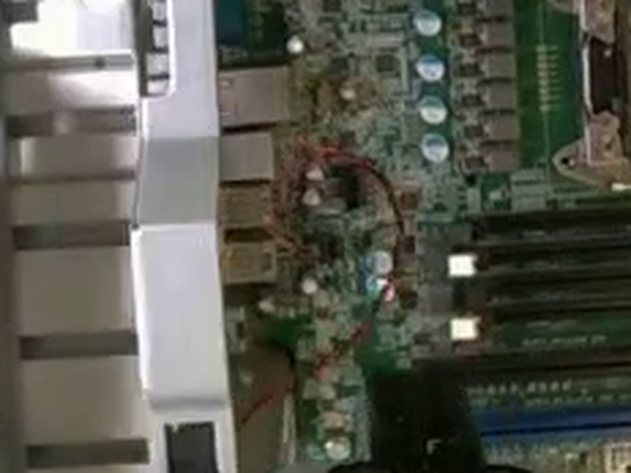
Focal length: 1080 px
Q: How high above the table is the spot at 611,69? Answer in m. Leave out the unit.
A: 0.017
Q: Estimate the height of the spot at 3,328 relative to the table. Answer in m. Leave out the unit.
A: 0.000
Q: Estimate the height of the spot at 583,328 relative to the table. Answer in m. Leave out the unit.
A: 0.017
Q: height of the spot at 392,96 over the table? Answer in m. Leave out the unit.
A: 0.017
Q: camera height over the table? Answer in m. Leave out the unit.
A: 0.377
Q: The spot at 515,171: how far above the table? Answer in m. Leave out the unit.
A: 0.016
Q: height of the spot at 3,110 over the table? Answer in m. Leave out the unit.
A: 0.000
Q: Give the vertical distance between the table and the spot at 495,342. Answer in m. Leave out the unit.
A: 0.017
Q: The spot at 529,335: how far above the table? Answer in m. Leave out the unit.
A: 0.017
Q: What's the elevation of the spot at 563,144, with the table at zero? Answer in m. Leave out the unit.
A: 0.016
